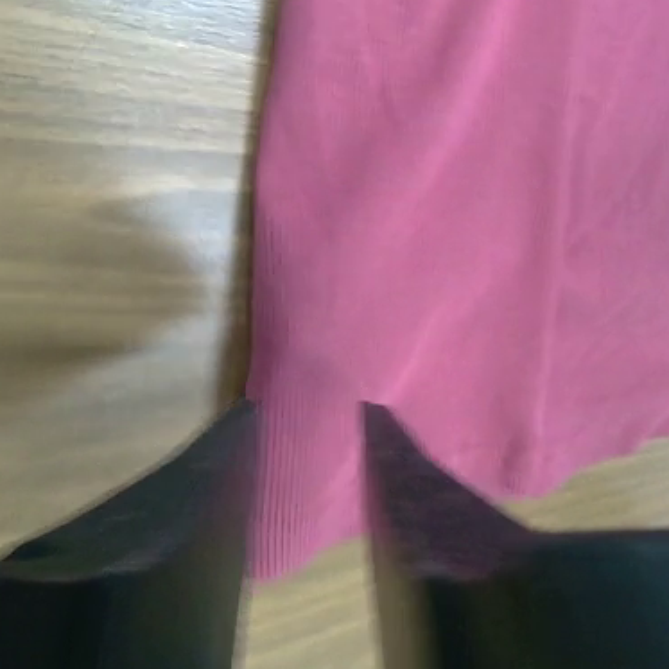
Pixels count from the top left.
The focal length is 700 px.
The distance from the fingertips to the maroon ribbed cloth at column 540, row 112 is 0.12m.
